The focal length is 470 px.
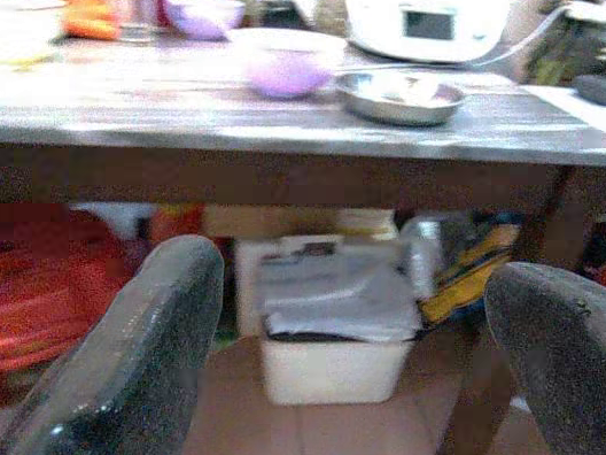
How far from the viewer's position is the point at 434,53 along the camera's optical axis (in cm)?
80.3

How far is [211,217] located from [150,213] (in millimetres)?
177

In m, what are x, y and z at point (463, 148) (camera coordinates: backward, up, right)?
(-0.473, 0.081, 0.165)

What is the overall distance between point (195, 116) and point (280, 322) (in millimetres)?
511

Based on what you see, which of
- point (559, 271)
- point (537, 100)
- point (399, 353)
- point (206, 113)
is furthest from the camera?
point (399, 353)

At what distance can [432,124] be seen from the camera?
0.514 meters

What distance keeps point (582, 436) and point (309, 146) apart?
40.5cm

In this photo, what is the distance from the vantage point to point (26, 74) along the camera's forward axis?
58.5 centimetres

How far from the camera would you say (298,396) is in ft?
3.367

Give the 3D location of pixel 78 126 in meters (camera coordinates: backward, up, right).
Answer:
(-0.441, 0.092, -0.205)

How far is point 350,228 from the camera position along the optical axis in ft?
3.643

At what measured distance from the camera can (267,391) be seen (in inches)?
40.70

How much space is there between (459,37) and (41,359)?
825mm

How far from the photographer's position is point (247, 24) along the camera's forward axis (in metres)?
0.972

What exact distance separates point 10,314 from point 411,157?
0.537 metres

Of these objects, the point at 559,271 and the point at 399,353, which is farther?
the point at 399,353

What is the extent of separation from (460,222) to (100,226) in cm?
84.3

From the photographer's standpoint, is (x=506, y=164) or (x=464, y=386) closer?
(x=506, y=164)

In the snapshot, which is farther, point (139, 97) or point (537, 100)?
point (537, 100)

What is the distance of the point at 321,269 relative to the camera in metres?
1.010

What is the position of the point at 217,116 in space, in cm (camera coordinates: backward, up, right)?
(-48.9, 11.4, -8.7)

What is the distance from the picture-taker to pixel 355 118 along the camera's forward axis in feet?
1.688

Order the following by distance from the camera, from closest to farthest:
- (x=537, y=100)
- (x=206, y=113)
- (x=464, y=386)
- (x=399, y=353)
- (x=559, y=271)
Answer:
(x=559, y=271) < (x=206, y=113) < (x=537, y=100) < (x=464, y=386) < (x=399, y=353)
